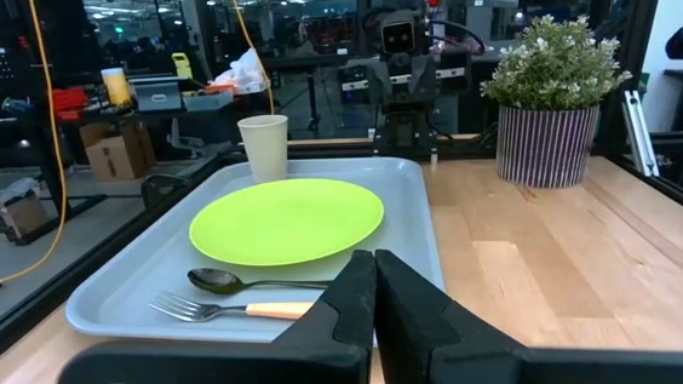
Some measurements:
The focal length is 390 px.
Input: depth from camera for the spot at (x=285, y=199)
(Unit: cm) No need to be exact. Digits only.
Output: 60
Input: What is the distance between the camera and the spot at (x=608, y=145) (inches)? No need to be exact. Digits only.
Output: 27
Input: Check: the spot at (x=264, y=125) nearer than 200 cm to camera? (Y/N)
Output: Y
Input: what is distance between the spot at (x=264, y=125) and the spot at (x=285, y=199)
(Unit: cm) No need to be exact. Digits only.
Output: 13
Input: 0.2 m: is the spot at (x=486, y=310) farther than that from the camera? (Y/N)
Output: Y
